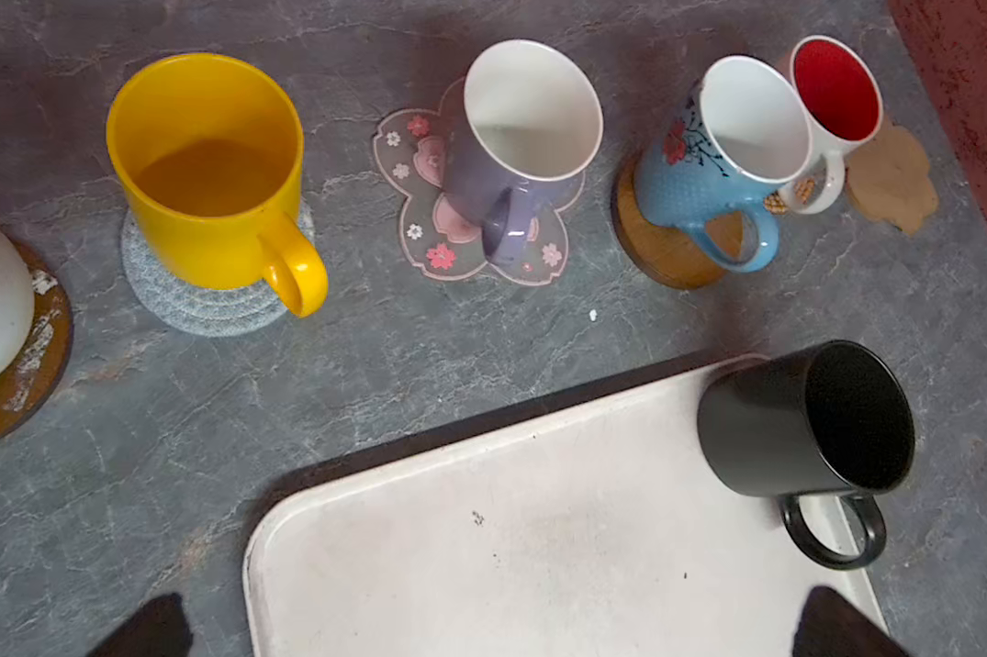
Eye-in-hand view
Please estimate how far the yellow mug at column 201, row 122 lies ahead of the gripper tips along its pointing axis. That'd be 0.266m.
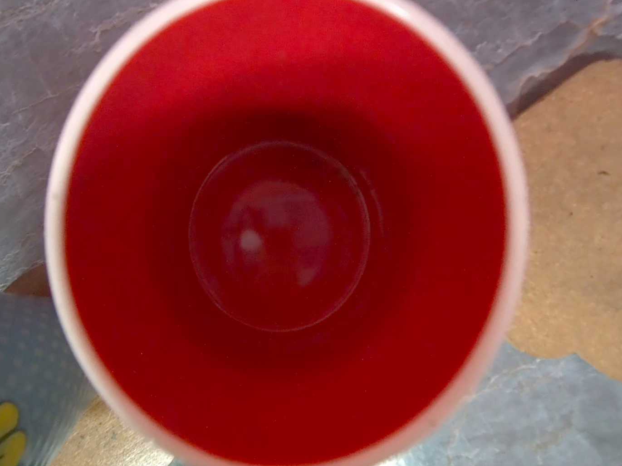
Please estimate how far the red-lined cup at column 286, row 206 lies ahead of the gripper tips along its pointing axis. That'd be 0.058m.
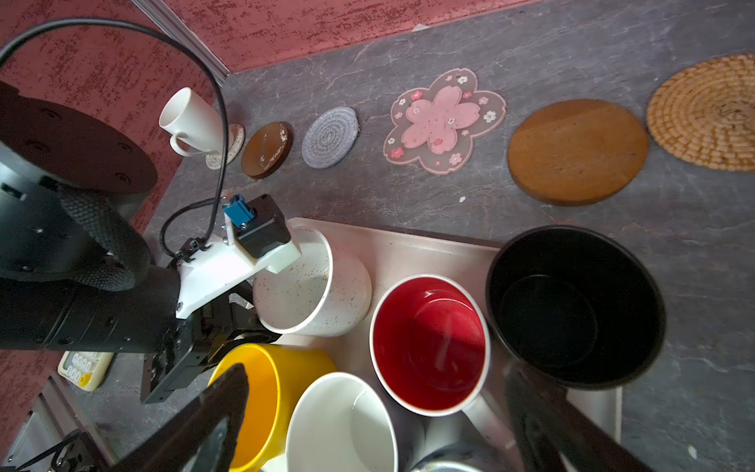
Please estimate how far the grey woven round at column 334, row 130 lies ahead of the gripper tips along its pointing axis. That'd be 0.383m.
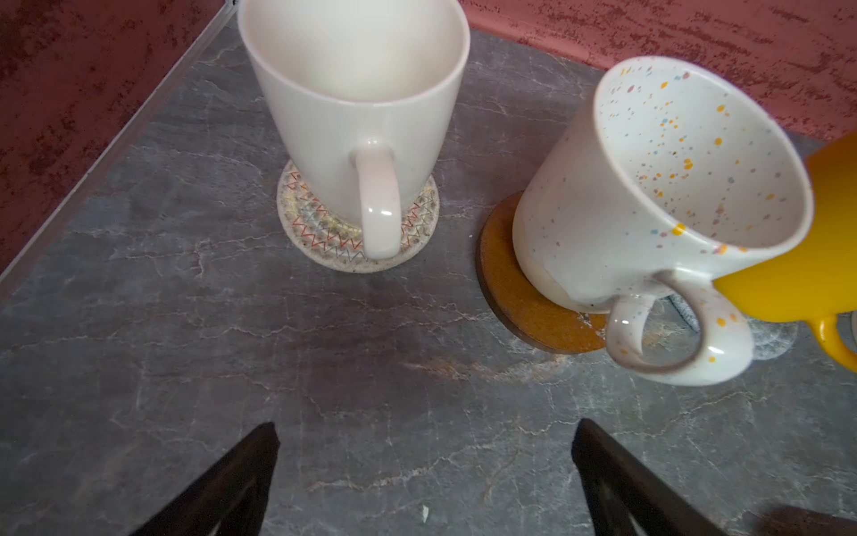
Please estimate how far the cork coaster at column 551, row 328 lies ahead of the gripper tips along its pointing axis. That'd be 0.083m.
